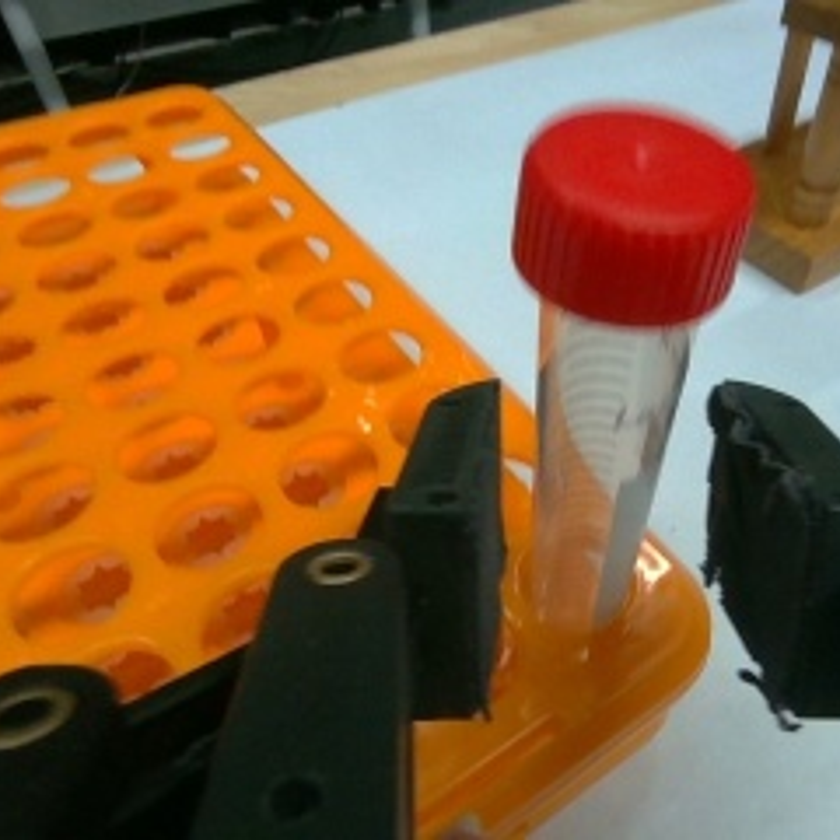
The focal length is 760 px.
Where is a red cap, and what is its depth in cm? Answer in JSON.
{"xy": [635, 183], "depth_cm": 6.2}
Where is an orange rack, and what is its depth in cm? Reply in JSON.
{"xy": [124, 369], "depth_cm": 15.8}
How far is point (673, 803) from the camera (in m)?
0.145
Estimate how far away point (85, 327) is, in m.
0.167
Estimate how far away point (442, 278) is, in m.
0.259
